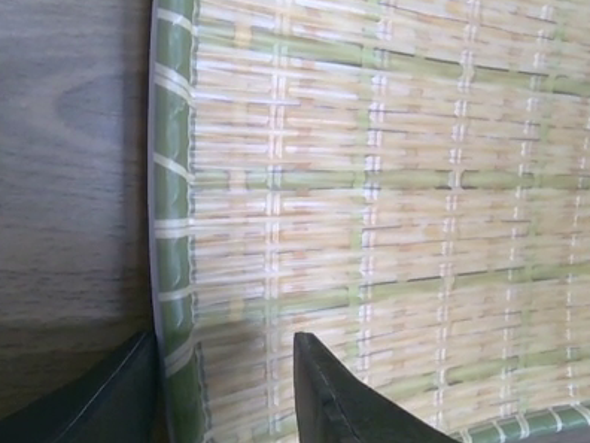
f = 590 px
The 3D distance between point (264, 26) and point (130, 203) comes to 5.5 centimetres.
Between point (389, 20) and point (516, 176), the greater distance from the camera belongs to point (516, 176).
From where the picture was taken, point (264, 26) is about 14.9 centimetres away.
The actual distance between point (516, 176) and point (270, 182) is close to 10.1 centimetres.
